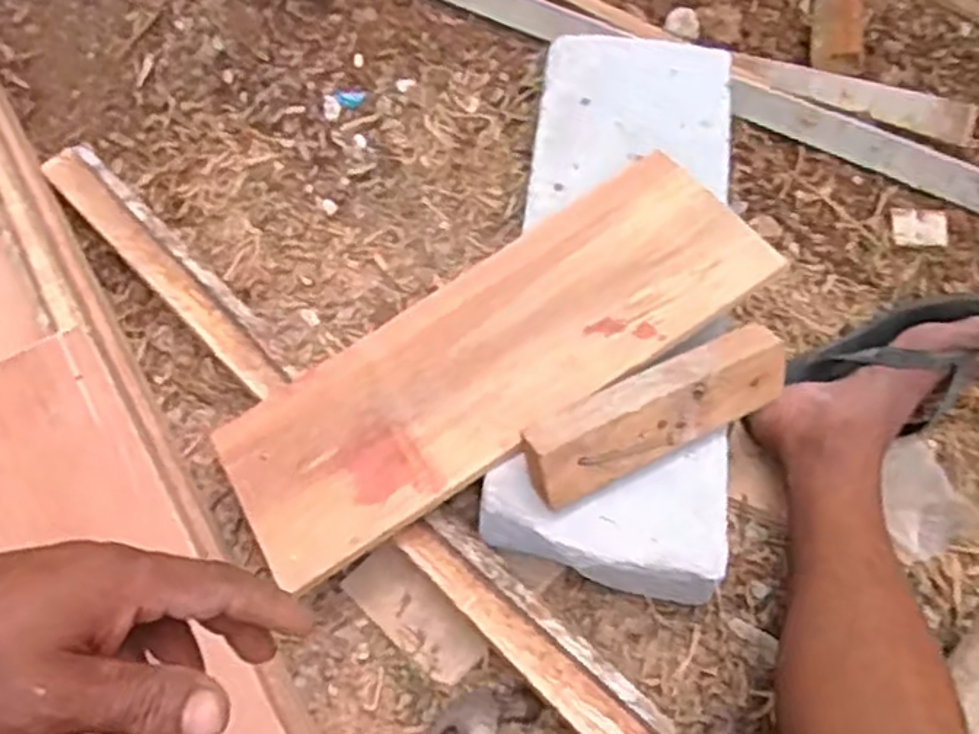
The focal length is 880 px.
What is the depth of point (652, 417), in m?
0.688
